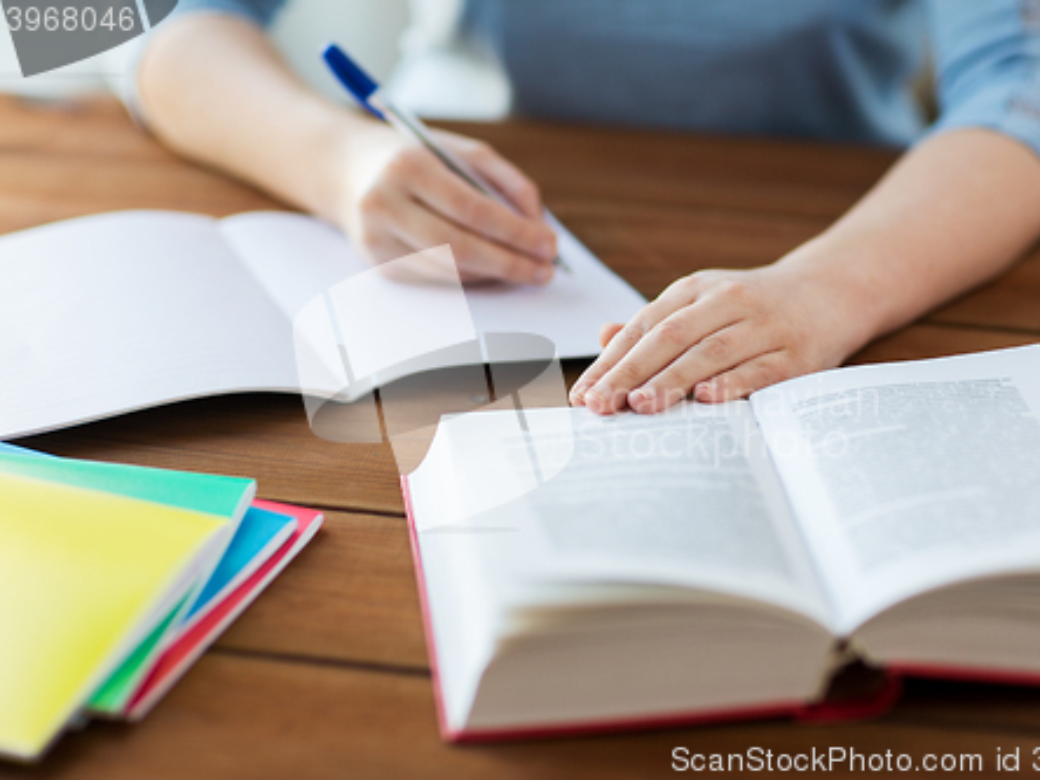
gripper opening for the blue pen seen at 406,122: 0.9 centimetres
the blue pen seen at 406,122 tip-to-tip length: 15.1 centimetres
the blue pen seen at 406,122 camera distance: 62.8 centimetres
